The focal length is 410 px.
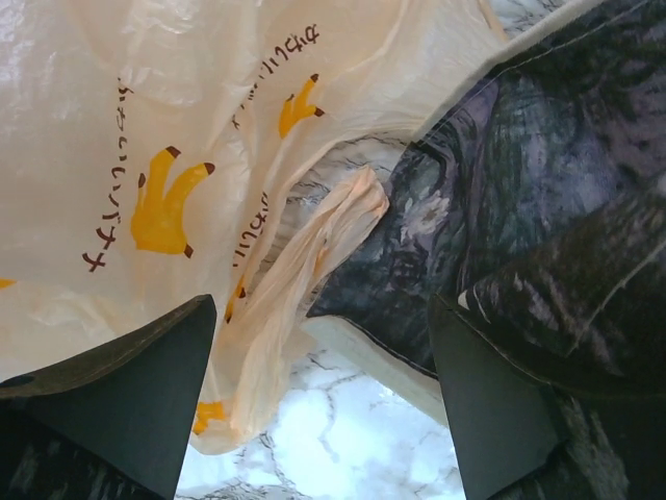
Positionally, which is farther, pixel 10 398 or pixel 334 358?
pixel 334 358

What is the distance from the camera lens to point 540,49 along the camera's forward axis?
152 millimetres

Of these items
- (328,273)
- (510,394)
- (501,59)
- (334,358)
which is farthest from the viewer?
(334,358)

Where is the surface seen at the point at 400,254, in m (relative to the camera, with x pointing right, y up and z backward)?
(0.038, -0.001, -0.242)

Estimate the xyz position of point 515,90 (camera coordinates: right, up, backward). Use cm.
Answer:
(7.7, 7.0, -17.4)

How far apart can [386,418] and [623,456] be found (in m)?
0.264

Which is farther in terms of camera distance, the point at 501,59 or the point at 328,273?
the point at 328,273

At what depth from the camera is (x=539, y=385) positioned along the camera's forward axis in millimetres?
70

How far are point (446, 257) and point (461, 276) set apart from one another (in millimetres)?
22

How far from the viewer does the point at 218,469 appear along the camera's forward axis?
0.992 ft

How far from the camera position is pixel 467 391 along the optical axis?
4.20 inches

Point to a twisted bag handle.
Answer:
(302, 260)

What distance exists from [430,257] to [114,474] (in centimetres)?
18.4

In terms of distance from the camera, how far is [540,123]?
164 millimetres

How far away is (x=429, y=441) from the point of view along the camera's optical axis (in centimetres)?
30.0

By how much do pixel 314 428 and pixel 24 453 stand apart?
262 mm

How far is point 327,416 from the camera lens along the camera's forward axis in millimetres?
299

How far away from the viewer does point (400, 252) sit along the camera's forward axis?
24.3 centimetres
